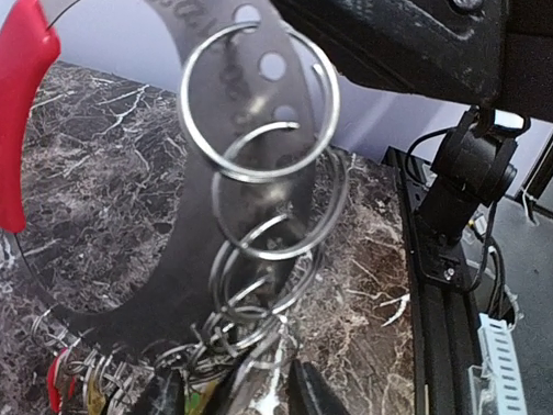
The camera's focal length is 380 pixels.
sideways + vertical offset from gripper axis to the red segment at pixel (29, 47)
4.6 centimetres to the left, 8.5 centimetres up
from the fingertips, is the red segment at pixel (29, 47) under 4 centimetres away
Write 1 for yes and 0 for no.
0
